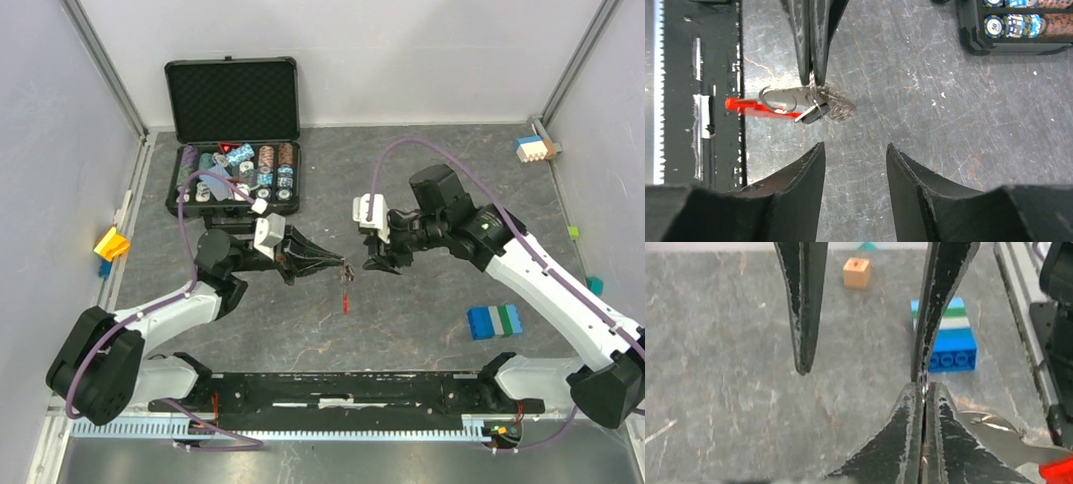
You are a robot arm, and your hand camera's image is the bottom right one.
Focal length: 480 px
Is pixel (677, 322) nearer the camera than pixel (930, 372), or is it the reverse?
Pixel (930, 372)
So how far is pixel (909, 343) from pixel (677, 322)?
29.2 centimeters
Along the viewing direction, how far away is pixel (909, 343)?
56.5 centimeters
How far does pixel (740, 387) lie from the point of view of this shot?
53.3 centimeters
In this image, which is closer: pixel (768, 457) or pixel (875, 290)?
Pixel (768, 457)
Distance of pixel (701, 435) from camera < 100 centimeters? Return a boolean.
True
